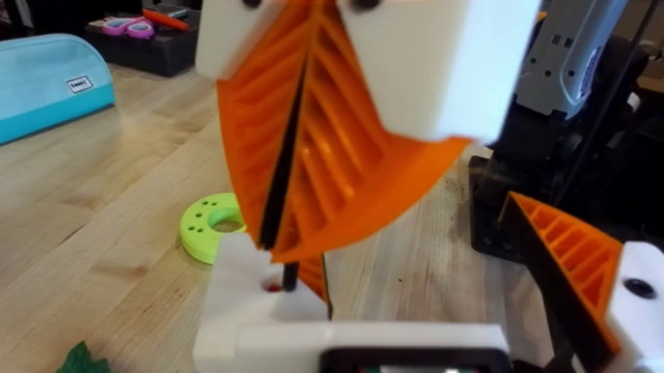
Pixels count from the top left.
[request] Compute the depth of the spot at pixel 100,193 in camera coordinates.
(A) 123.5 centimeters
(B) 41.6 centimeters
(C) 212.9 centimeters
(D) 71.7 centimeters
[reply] (B)
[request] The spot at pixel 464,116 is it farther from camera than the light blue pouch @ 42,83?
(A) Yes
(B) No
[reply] (B)
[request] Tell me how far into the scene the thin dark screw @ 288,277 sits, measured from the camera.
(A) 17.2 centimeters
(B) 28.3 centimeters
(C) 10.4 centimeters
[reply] (C)
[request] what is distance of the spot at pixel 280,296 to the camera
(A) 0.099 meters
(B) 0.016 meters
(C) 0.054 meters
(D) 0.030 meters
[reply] (A)
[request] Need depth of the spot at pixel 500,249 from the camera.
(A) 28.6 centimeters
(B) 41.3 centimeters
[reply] (B)
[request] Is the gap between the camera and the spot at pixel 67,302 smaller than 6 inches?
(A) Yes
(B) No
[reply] (B)
